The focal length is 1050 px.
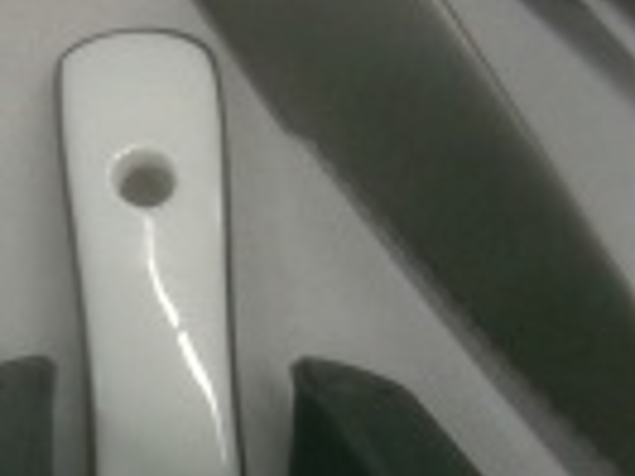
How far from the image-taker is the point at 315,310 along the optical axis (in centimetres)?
11.8

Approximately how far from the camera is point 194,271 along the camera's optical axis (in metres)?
0.11

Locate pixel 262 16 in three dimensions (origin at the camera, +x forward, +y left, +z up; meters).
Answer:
(0.123, 0.007, 0.025)

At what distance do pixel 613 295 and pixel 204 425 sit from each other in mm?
53

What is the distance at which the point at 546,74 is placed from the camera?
5.10 inches

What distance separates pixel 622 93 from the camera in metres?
0.13

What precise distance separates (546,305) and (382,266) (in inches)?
0.70

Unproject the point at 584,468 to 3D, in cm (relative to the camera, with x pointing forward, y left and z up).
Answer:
(12.1, -2.8, -2.6)

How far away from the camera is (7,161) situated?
11.4 cm

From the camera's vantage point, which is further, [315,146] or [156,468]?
[315,146]

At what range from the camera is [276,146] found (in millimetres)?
121

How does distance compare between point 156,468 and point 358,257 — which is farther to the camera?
point 358,257

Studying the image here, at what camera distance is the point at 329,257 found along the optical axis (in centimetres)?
12.0

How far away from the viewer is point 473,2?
0.13 meters

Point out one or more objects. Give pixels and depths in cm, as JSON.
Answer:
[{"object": "serrated blade", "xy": [464, 199], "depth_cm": 12.2}, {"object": "white spoon", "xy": [156, 252], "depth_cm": 10.6}]

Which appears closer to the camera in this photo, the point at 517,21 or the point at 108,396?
the point at 108,396

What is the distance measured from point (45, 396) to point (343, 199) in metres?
0.04
